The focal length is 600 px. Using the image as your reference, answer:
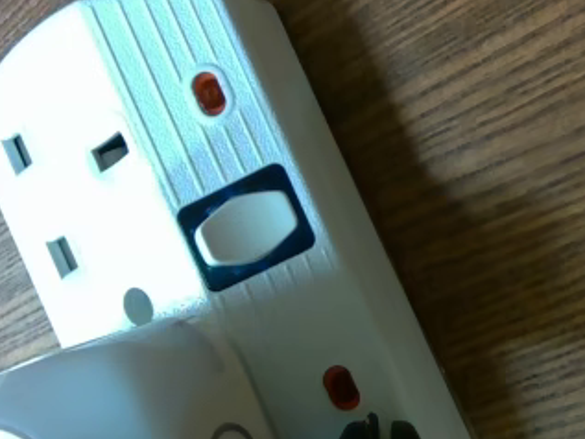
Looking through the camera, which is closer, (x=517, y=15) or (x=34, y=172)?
(x=517, y=15)

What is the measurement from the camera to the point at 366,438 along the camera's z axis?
0.084 m

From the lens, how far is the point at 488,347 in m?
0.105

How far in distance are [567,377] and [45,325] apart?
13.4 cm

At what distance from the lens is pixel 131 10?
0.108 metres

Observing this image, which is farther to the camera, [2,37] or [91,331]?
[2,37]

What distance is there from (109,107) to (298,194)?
0.037m

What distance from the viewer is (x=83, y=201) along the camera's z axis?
116 mm

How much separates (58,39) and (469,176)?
0.252 ft

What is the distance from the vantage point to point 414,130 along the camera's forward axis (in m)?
0.106

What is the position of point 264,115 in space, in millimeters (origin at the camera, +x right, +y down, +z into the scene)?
(-4, -17, 102)

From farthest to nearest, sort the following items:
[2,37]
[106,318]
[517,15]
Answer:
1. [2,37]
2. [106,318]
3. [517,15]

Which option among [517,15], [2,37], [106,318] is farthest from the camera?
[2,37]

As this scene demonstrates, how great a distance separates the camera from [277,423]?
9.9cm

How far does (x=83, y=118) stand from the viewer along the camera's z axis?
112mm

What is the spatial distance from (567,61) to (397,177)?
0.116ft

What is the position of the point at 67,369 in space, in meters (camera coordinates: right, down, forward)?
(-0.030, 0.020, 0.086)

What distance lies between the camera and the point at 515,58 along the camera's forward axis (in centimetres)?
9.5

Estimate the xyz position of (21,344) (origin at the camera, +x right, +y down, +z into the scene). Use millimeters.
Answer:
(-74, 35, 177)

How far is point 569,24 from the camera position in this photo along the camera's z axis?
90 millimetres

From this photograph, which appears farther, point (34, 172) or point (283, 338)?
point (34, 172)

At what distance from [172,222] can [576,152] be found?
6.8cm

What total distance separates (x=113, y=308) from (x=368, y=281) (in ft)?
0.160
